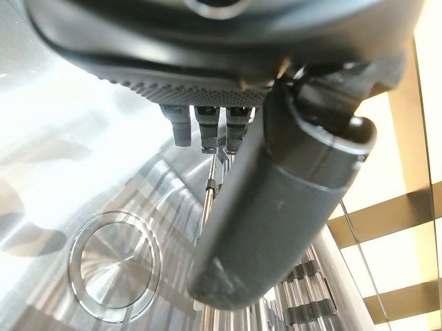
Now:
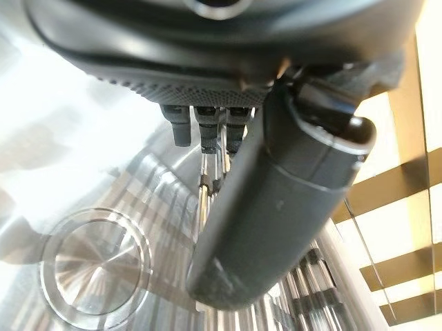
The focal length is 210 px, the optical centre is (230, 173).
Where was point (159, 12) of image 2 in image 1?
on the gripper
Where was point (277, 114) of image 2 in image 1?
on the gripper
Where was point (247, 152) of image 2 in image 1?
on the gripper
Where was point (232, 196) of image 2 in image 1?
on the gripper
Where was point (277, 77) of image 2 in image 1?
on the gripper
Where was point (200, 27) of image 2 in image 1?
on the gripper
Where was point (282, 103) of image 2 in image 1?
on the gripper
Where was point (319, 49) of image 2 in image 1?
on the gripper
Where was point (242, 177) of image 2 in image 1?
on the gripper
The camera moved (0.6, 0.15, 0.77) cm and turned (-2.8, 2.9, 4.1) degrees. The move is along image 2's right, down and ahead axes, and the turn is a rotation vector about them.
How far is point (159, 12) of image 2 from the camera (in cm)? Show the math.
Same point in image 1: it moves with the camera, so can't triangulate
Depth by eye ≈ 3.9 cm
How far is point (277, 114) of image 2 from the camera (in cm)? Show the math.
Same point in image 1: it moves with the camera, so can't triangulate
Depth by eye ≈ 5.0 cm
